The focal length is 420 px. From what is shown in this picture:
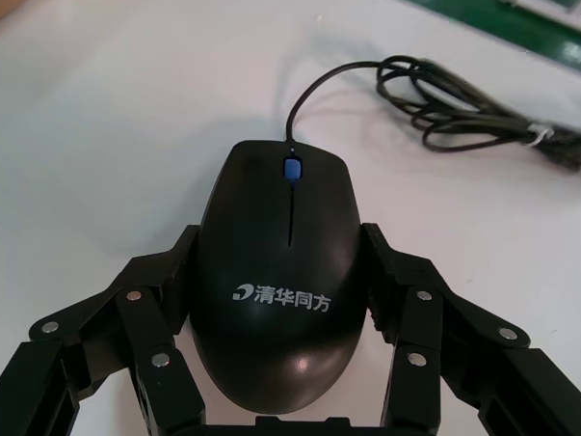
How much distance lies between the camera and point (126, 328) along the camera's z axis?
0.096 m

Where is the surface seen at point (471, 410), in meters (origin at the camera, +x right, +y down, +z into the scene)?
(0.069, 0.074, 0.164)

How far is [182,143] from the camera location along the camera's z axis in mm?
208

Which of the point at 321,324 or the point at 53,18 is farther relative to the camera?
the point at 53,18

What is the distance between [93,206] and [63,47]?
112mm

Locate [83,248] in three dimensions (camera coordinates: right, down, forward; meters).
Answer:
(-0.087, 0.013, 0.169)

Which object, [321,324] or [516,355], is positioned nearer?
[516,355]

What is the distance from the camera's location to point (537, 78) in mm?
278

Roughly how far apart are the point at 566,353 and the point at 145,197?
196 mm

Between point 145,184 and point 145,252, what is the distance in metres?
0.035

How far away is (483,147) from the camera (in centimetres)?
23.7

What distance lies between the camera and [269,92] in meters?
0.237

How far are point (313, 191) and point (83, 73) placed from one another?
158 mm

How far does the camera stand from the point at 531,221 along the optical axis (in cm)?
22.1

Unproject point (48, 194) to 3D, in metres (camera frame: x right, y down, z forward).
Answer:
(-0.108, -0.011, 0.179)

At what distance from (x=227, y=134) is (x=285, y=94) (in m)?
0.046

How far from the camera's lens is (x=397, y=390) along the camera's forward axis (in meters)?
0.084

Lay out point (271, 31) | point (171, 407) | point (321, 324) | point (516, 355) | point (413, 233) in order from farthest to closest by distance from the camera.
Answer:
point (271, 31), point (413, 233), point (321, 324), point (516, 355), point (171, 407)

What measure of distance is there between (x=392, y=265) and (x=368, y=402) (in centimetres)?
6.0

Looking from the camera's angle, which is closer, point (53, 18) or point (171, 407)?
point (171, 407)

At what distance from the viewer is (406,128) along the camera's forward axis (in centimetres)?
24.0

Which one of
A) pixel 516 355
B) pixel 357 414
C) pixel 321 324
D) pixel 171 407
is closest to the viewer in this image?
pixel 171 407

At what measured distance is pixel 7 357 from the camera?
14.2cm
